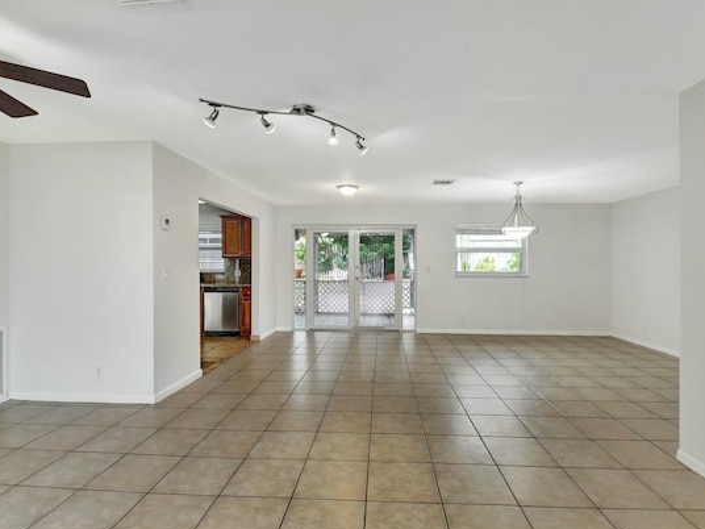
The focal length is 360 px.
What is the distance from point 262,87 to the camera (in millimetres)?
2246

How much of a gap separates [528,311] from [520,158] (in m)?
3.59

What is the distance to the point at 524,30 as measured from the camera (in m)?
1.67

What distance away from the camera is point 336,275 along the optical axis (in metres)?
6.82

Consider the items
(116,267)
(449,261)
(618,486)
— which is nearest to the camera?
(618,486)

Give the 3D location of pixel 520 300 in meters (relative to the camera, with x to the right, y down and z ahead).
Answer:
(3.05, 0.66, 6.32)

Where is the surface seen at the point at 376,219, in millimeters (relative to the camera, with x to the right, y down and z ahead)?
(463, -835, 6586)

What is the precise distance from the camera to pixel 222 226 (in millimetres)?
6403

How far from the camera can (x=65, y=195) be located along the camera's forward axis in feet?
11.0

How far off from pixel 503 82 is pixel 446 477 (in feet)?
7.95

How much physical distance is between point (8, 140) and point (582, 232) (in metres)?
7.73

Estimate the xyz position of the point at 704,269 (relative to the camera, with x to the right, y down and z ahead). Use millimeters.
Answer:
(2109, 29, 2041)

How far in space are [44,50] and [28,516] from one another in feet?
7.88

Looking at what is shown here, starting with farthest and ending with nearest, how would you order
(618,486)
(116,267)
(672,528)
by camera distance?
(116,267)
(618,486)
(672,528)

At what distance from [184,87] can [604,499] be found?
344cm

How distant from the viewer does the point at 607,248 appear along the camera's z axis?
242 inches

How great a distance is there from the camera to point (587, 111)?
2.52m

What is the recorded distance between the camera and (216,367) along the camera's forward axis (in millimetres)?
4446

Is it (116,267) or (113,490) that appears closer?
(113,490)

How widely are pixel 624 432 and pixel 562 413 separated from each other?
17.7 inches

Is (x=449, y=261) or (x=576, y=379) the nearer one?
(x=576, y=379)

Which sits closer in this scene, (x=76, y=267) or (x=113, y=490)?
(x=113, y=490)

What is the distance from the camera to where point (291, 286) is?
680 cm
